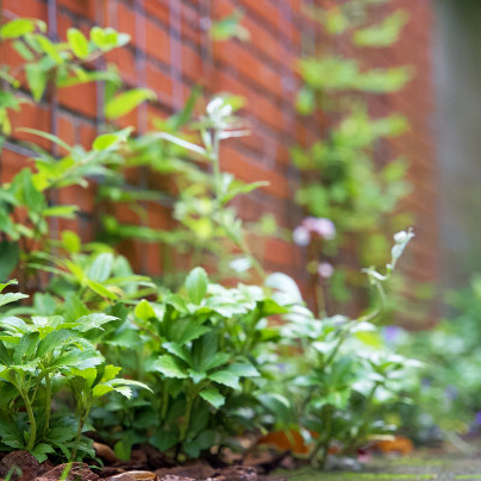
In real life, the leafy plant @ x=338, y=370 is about 28 centimeters long.
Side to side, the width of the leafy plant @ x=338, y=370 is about 15 centimeters.
